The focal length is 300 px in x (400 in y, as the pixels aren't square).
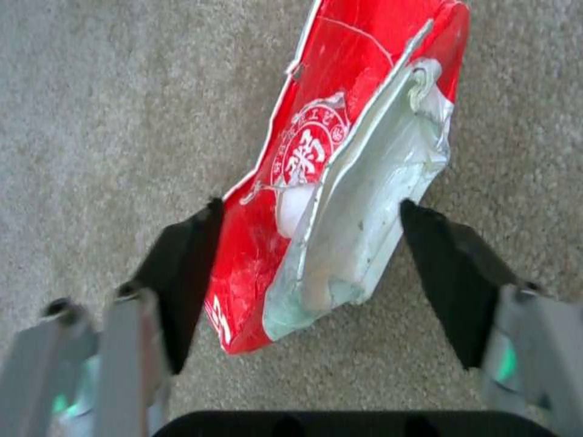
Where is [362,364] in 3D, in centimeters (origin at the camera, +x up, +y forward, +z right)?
(-5.7, 15.5, 3.7)

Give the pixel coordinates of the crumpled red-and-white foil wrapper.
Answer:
(340,181)

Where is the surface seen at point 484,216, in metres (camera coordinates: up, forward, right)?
(0.002, 0.140, 0.091)

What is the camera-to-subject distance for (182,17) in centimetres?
20.1

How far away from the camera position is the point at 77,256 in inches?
8.86

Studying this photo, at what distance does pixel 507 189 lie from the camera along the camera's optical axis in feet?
0.449

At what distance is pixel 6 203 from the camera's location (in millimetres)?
254

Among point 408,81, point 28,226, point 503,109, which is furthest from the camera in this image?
point 28,226

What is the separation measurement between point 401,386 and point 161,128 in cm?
19.1

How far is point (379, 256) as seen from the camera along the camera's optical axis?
0.144m

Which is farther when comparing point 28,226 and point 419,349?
point 28,226

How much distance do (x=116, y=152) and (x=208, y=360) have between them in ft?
0.436

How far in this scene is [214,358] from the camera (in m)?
0.184

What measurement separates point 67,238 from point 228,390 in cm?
16.0

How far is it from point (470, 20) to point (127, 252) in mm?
232

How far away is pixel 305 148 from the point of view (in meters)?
0.130

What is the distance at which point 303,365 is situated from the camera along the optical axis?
0.165m

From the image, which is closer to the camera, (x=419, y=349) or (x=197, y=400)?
(x=419, y=349)
